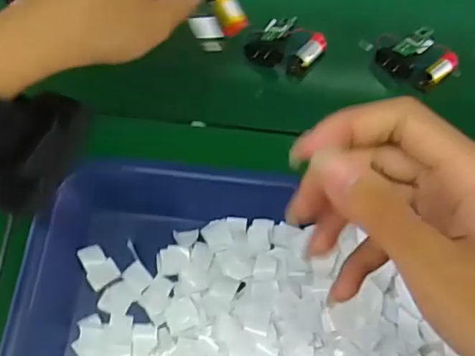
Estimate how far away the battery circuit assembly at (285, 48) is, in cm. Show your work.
Opposite edges: (249, 34), (309, 71)
Real size ≈ 5.9 cm
Size in pixels = sqrt((309 - 249)^2 + (71 - 34)^2) = 70 px
Focal length ≈ 510 px
Depth = focal length * real size / size in pixels = 510 * 5.9 / 70 = 43.0 cm
